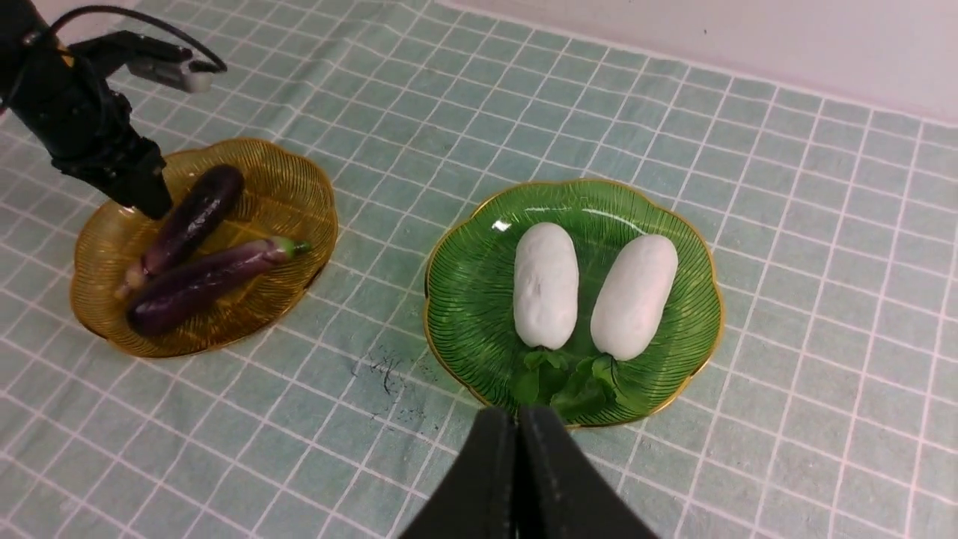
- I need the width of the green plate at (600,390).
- It's about 245 millimeters across.
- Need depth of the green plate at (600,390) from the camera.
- Looks like 524 millimeters.
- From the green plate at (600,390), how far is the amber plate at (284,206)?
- Best guess: 376 millimeters.
